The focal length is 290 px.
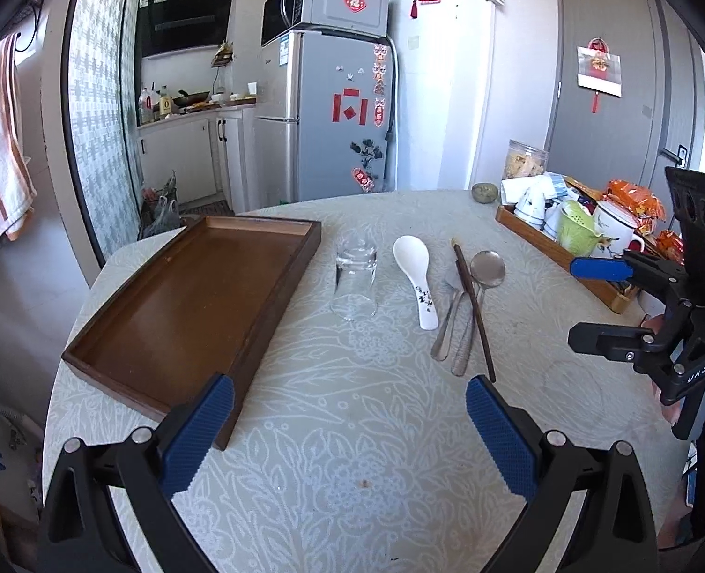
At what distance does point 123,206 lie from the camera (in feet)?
3.369

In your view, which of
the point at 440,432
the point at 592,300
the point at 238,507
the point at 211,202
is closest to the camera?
the point at 238,507

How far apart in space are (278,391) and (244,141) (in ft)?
4.035

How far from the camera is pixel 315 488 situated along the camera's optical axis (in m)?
0.138

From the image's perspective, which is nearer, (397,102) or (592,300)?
(592,300)

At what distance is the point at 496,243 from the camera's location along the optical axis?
1.327ft

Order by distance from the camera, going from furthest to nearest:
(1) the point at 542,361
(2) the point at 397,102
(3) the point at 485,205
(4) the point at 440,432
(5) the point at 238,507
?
(2) the point at 397,102, (3) the point at 485,205, (1) the point at 542,361, (4) the point at 440,432, (5) the point at 238,507

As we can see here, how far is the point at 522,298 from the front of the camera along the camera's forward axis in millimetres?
297

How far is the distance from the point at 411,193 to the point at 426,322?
375 mm

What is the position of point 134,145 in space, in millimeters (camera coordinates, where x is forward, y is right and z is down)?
(1301, -1412, -929)

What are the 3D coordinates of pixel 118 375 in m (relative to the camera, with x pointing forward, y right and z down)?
(0.167, -0.189, 0.071)

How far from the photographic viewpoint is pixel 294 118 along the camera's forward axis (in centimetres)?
77.0

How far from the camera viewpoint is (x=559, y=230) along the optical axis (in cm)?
37.5

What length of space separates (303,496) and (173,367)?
0.451 feet

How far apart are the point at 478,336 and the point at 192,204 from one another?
219.4cm

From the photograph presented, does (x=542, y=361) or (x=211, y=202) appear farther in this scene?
(x=211, y=202)

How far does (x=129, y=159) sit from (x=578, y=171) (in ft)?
8.229

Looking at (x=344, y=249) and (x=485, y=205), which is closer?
(x=344, y=249)

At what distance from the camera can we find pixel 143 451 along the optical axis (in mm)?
52

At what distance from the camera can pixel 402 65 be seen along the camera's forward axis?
82.4 cm

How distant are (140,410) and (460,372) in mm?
246

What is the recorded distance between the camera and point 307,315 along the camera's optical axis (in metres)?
0.258

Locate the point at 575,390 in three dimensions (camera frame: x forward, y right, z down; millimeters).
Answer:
(192, 205, 93)
